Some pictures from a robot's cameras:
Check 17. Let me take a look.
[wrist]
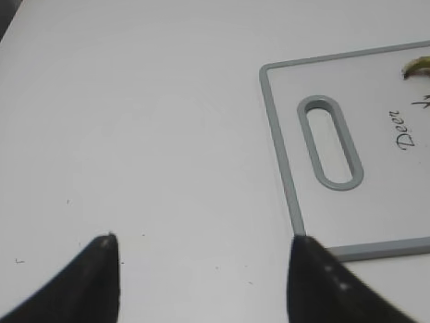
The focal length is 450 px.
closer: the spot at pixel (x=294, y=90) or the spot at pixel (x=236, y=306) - the spot at pixel (x=236, y=306)
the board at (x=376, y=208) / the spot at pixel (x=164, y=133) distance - 8.3 inches
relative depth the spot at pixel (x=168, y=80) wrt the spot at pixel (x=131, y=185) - 3.5 inches
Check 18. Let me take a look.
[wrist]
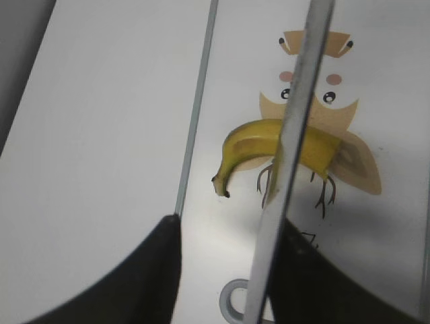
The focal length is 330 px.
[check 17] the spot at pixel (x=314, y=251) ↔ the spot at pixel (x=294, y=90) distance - 15.1 inches
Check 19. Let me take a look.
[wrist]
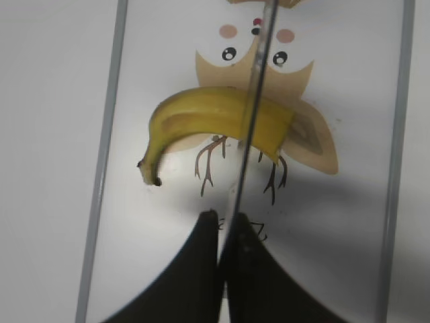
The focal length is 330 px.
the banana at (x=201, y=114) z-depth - 8.6 inches
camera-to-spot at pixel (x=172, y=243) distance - 10.0 inches
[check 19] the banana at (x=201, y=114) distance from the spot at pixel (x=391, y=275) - 7.1 inches
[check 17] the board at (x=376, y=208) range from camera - 14.9 inches
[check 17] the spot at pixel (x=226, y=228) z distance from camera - 15.0 inches
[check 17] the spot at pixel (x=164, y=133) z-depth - 18.1 inches
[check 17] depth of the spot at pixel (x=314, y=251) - 4.2 inches
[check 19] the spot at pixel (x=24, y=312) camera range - 10.4 inches
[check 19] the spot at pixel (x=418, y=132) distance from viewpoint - 9.5 inches
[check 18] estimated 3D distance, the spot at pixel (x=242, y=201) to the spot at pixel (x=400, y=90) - 6.8 inches
